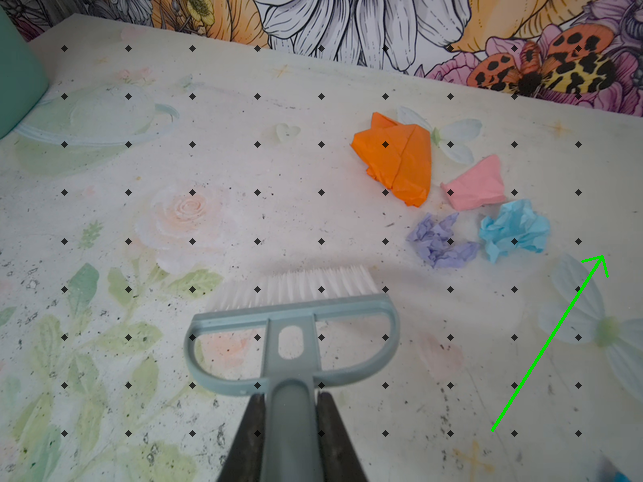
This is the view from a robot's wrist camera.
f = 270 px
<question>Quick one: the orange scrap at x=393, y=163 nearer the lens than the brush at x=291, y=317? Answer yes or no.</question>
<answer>no</answer>
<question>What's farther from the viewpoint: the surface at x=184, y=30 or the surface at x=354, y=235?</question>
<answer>The farther one is the surface at x=184, y=30.</answer>
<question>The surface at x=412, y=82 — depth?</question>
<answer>Somewhere near 41.9 cm.</answer>
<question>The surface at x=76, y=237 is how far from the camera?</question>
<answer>The surface at x=76, y=237 sits about 27.1 cm away.</answer>
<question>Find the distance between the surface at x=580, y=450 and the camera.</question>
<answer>I'd say 20.2 cm.</answer>
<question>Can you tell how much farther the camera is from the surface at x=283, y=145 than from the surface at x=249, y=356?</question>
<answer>Around 13.0 cm, I think.</answer>
